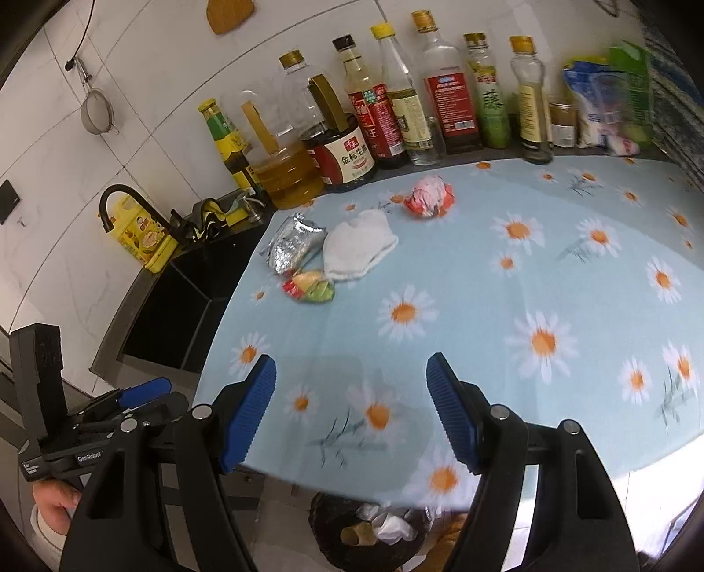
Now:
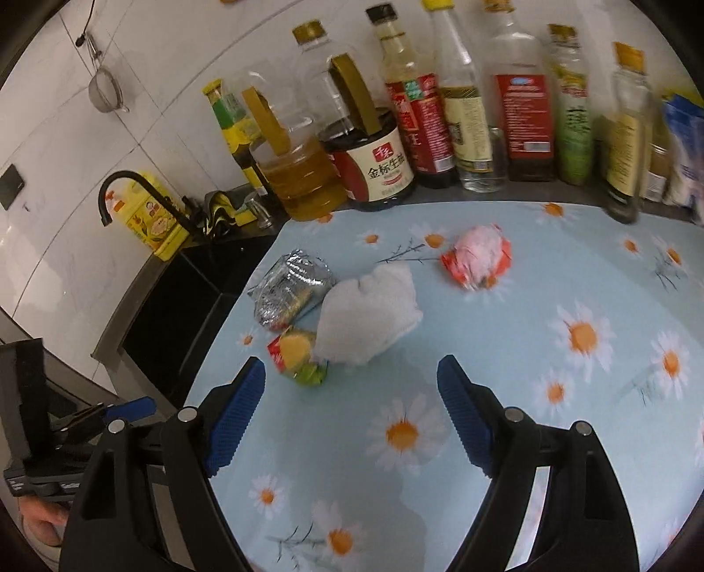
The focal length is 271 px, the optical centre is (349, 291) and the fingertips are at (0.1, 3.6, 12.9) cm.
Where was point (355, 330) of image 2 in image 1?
[354, 250]
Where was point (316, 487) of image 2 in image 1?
[345, 375]
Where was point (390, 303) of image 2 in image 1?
[375, 231]
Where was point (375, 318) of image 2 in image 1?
[366, 240]
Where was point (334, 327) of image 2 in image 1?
[338, 251]
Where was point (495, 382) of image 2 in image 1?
[460, 267]
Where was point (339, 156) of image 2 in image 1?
[319, 150]
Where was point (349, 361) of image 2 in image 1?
[352, 276]
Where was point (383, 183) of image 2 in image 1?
[353, 167]
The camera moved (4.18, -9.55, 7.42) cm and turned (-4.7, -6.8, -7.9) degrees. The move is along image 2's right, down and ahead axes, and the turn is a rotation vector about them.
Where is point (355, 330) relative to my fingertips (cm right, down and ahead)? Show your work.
In image 1: (354, 250)
Lens distortion: small
Corrected for the turn = (354, 250) rotated by (4.7, 6.8, 7.9) degrees = (394, 230)
Disparity in y = 230 - 330 = -100 px
Pixels from centre = 230 - 291 = -61 px
Depth = (focal length × move down - pixels from centre × move ahead) / disparity = (271 × (-9.55) - (-61) × 7.42) / (-100) = (-2588.05 - (-452.62)) / (-100) = -2135.43 / (-100) = 21.4 cm
Right of the camera = (x - centre x) × depth / focal length = (355 - 349) × 21.4 / 271 = 0.5 cm
Down from the camera = (y - centre y) × depth / focal length = (330 - 291) × 21.4 / 271 = 3.1 cm
From the fingertips = (right, down, depth) - fingertips = (0.5, 3.1, 21.4) - (0.1, 3.6, 12.9) = (0.4, -0.5, 8.5) cm
If I closed now, would that point be between the fingertips? no
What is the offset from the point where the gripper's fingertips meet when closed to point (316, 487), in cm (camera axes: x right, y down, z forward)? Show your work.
In image 1: (345, 375)
Lens distortion: too large to triangulate
Depth ≈ 17.0 cm
Right of the camera ≈ -2.5 cm
Down from the camera ≈ 15.3 cm
From the fingertips = (right, down, depth) - fingertips = (-2.5, 15.3, 17.0) - (0.1, 3.6, 12.9) = (-2.6, 11.7, 4.1) cm
If I closed now, would that point be between the fingertips? no
